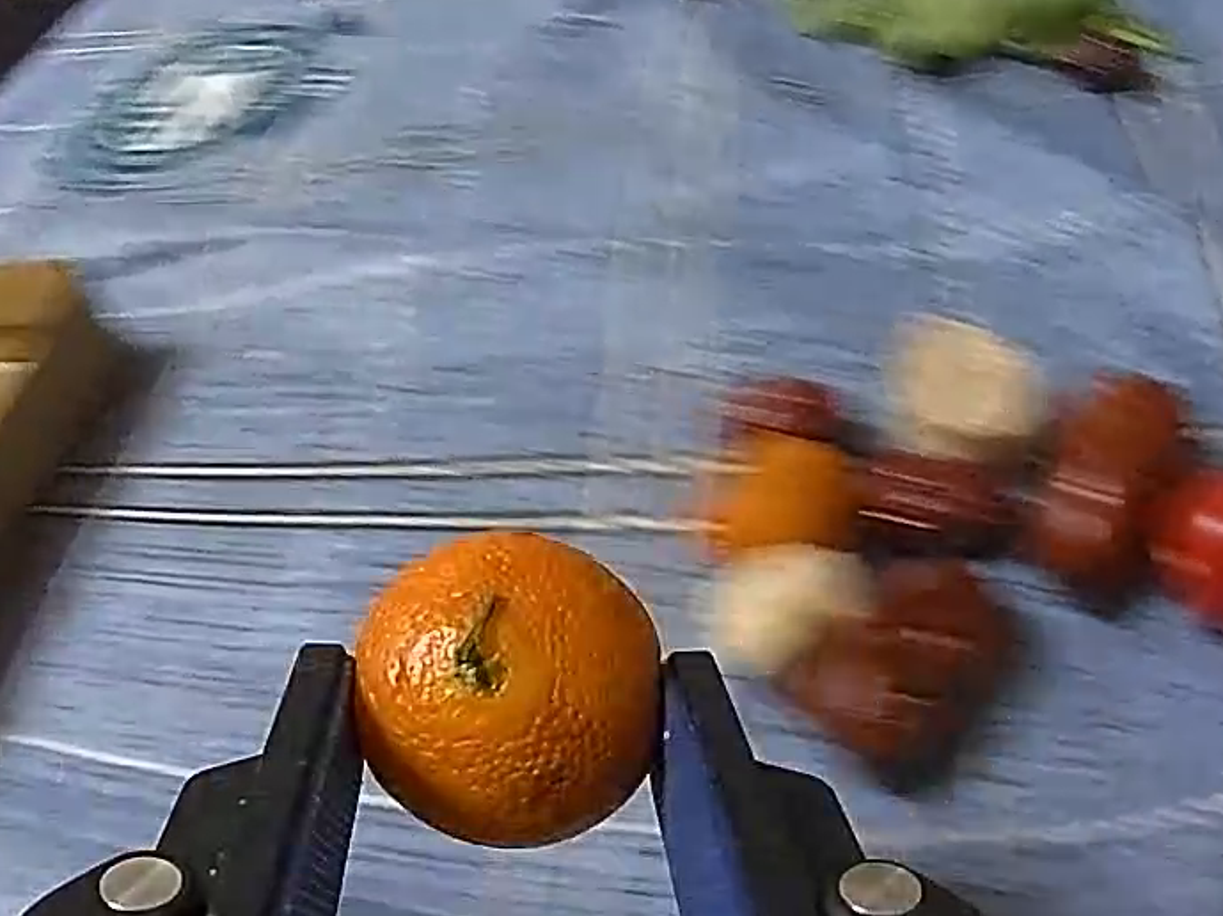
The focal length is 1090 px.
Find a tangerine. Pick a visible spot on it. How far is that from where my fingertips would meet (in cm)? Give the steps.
Where the fingertips would meet: at (504, 694), depth ≈ 12.9 cm
Tangerine: at (508, 710), depth ≈ 10.6 cm
Forward = object depth - fingertip depth = 10.6 - 12.9 = -2.3 cm
Right of the fingertips ≈ 0.0 cm
Down from the fingertips ≈ -0.5 cm
Distance = √(forward² + right² + down²) = √((-2.3)² + 0.0² + (-0.5)²) = 2.4 cm
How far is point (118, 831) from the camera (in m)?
0.217
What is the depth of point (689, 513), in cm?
23.5
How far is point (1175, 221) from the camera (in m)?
0.231
